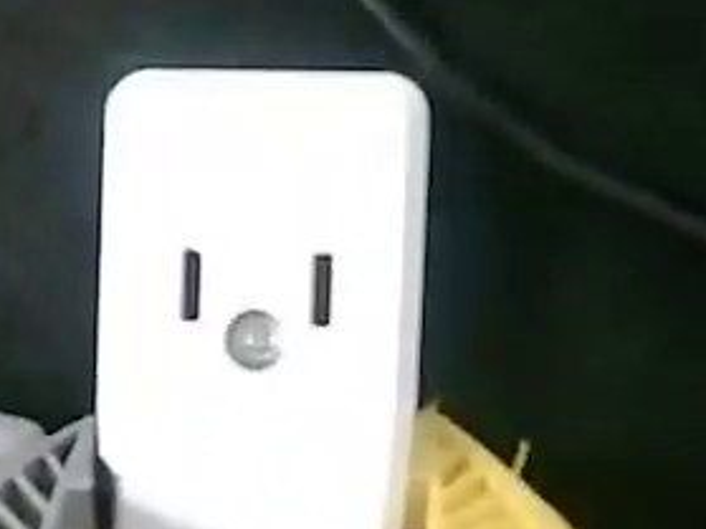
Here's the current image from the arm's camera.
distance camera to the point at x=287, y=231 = 10.7 centimetres
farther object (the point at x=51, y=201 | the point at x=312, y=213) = the point at x=51, y=201
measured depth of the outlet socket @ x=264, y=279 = 10.7 centimetres
